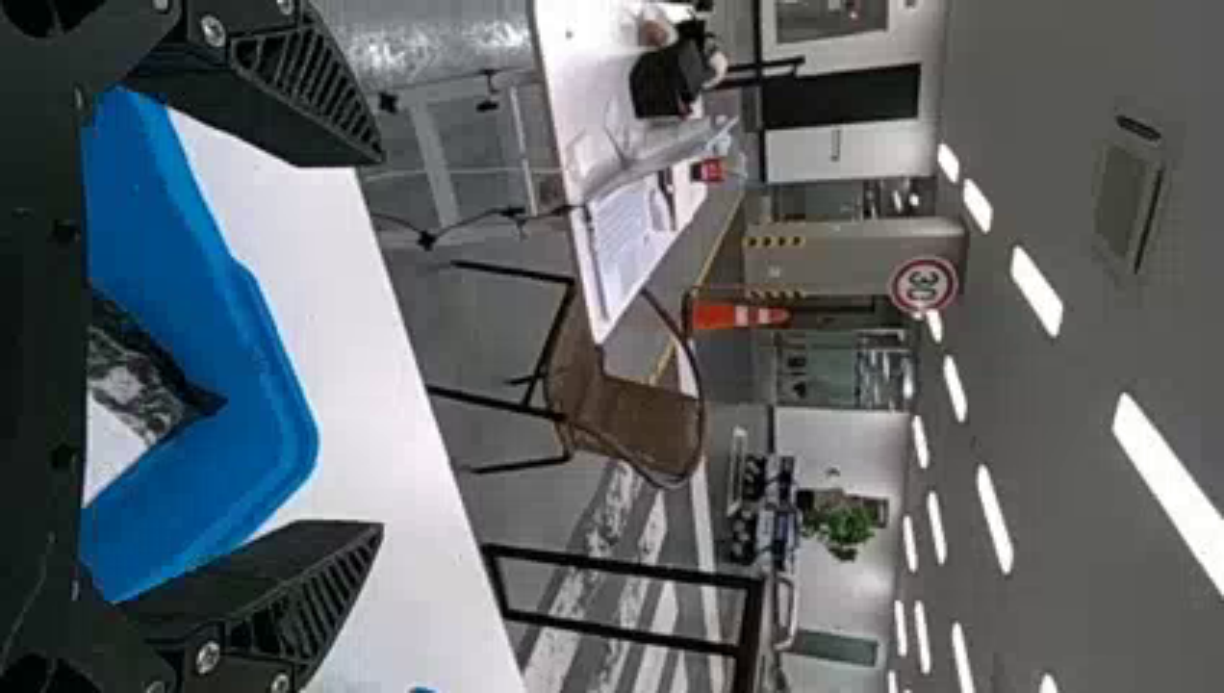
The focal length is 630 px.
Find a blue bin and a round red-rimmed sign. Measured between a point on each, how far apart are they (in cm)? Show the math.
Blue bin: pixel (215, 480), depth ≈ 33.0 cm
Round red-rimmed sign: pixel (925, 284), depth ≈ 465.5 cm
Gap in the image plane ≈ 260.2 cm
Depth gap = 465.5 - 33.0 = 432.5 cm
Total distance = √(gap in the image plane² + depth gap²) = √(260.2² + 432.5²) = 504.7 cm
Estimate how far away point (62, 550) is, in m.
0.085
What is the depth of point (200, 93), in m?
0.130
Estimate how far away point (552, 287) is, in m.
2.659
